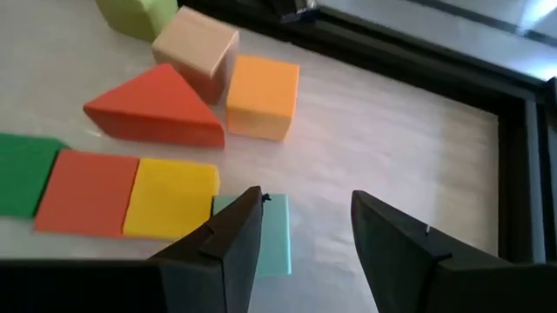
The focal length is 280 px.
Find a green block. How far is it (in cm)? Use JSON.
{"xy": [28, 152], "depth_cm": 10.6}
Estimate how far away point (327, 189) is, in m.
0.155
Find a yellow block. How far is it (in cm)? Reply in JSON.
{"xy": [175, 190], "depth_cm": 11.0}
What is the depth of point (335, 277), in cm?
14.1
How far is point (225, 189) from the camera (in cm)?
14.5
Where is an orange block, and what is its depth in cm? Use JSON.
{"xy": [151, 109], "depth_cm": 11.7}
